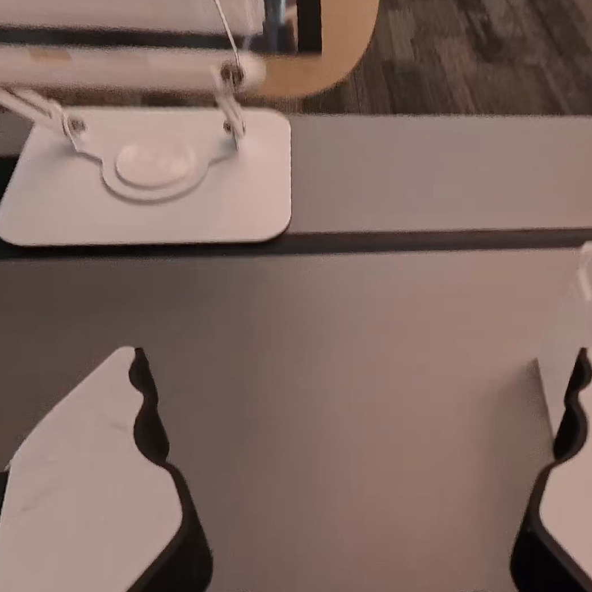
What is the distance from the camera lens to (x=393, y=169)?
425 millimetres

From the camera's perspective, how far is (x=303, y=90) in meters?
0.279

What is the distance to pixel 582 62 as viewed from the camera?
183.0 cm

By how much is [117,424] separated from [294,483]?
192mm

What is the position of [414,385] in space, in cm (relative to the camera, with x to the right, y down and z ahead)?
(8.2, 6.2, 29.5)

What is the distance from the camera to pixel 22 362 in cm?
32.9

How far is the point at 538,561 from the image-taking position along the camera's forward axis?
0.059m

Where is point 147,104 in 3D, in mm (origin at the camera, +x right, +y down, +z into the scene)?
(-483, -638, 1791)

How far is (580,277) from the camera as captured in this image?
0.741ft

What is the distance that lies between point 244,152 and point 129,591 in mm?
413

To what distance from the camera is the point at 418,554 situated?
0.760 feet

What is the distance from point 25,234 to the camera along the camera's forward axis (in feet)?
1.292

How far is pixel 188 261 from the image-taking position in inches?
14.73

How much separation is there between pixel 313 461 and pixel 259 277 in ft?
0.488

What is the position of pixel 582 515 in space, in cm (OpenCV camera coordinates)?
(4.5, 3.4, 6.2)
